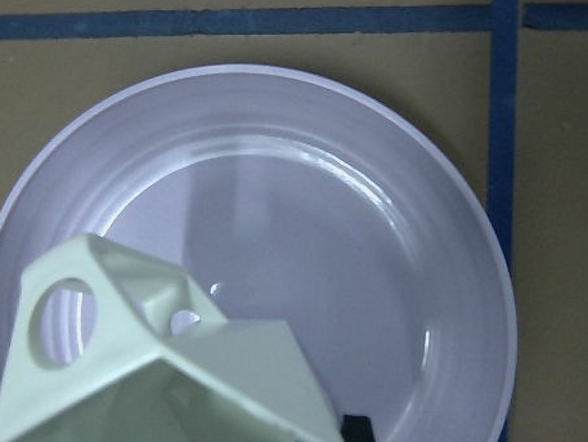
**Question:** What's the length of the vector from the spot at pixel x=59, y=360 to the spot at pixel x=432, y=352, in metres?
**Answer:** about 0.146 metres

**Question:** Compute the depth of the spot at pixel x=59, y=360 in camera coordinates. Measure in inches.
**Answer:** about 9.2 inches

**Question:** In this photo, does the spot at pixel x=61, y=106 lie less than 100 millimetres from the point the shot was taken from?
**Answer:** no

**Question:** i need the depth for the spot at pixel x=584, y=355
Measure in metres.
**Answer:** about 0.233 metres

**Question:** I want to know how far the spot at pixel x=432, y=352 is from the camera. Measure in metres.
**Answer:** about 0.229 metres

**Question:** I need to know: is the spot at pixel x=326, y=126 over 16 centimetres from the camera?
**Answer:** yes

